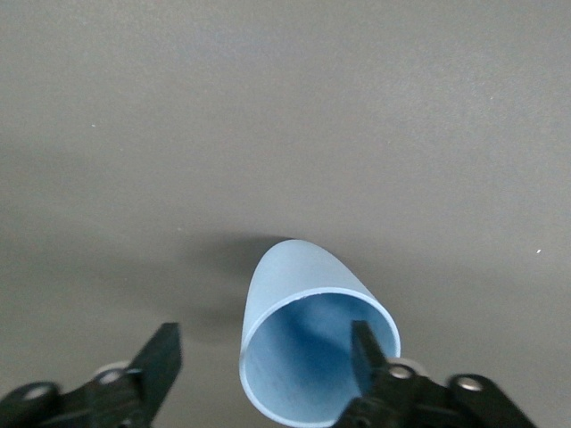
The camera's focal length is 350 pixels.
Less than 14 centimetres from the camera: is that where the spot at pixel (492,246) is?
No.
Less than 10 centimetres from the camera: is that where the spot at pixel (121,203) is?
No.
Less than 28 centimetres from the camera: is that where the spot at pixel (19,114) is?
Yes.
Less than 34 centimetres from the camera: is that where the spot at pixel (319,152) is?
Yes.
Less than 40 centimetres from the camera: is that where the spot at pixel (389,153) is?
Yes.
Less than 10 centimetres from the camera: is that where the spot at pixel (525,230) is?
No.
